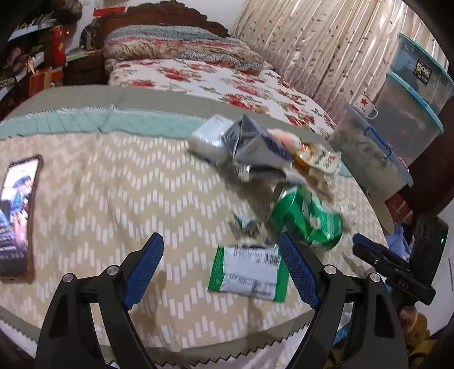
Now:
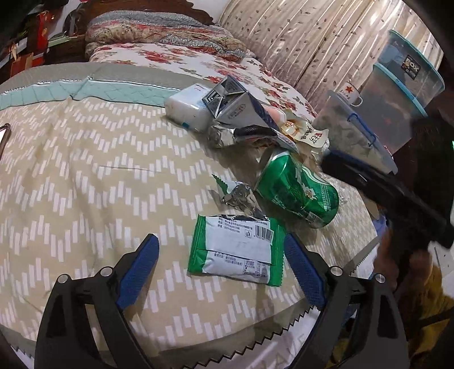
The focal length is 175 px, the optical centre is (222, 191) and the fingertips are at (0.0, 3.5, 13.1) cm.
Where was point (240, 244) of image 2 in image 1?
[251, 269]
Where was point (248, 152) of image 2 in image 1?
[265, 181]
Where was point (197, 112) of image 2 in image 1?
[217, 149]
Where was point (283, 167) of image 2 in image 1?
[291, 202]
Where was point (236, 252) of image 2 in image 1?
[247, 275]
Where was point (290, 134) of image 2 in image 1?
[305, 160]
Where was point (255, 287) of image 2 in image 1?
[261, 302]
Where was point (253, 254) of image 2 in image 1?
[261, 276]
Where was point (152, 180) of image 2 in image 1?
[180, 214]
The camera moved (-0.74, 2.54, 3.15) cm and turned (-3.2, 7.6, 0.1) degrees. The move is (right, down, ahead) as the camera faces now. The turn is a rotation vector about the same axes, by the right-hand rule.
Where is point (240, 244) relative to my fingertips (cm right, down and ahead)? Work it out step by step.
Match in image 1: (251, 269)
Lens distortion: too large to triangulate
Depth by eye ≈ 13.5 cm
Right of the camera ≈ 1.4 cm
Down from the camera ≈ 4.3 cm
From the fingertips = (right, down, depth) − fingertips = (1.4, 4.3, 13.5) − (0.0, 3.5, 13.1) = (1.4, 0.8, 0.4) cm
Between the fingers? yes
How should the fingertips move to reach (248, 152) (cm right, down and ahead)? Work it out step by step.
Match in image 1: (265, 181)
Lens distortion: too large to triangulate
Depth by eye ≈ 24.6 cm
Right of the camera ≈ 3.8 cm
Down from the camera ≈ -5.6 cm
From the fingertips = (right, down, depth) − fingertips = (3.8, -5.6, 24.6) − (0.0, 3.5, 13.1) = (3.8, -9.1, 11.5) cm
Between the fingers? no
